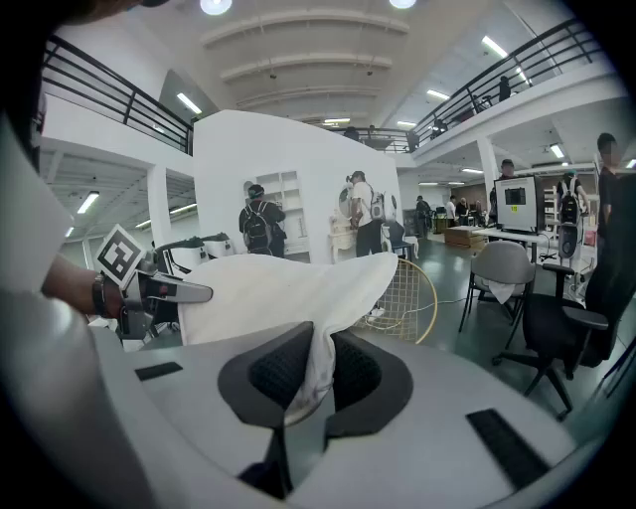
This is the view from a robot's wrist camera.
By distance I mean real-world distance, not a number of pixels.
**How far is the spot at [443, 243] to the spot at [250, 155]?**
Approximately 4.87 meters

**Let me know the depth of the spot at [251, 172].**
Approximately 2.28 meters

**Give an estimate of the distance between the spot at [333, 211] and the spot at [321, 147].**
Approximately 1.15 meters

**Say the depth of the spot at [364, 147].**
Approximately 2.35 meters

**How far from the camera would you say the spot at [333, 211] is?**
Approximately 2.53 meters

**Please determine whether the spot at [250, 155] is closer to the camera than the spot at [443, 243].**
Yes

**depth from camera for the spot at [410, 248]**
Approximately 2.33 meters

